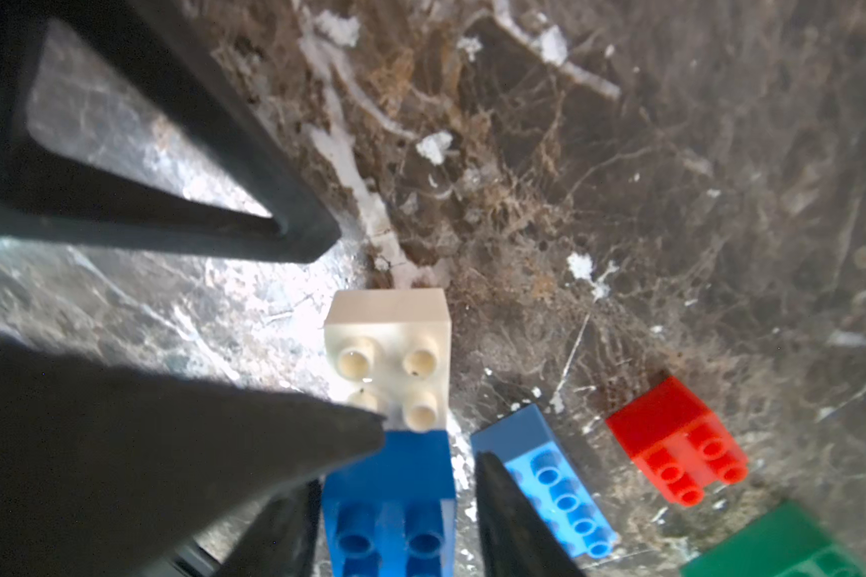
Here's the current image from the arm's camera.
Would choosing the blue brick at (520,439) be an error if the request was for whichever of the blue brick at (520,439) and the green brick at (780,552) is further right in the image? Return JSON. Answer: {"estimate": "yes"}
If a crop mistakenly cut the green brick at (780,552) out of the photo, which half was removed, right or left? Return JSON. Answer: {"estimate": "right"}
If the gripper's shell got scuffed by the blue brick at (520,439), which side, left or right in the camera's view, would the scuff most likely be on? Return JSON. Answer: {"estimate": "right"}
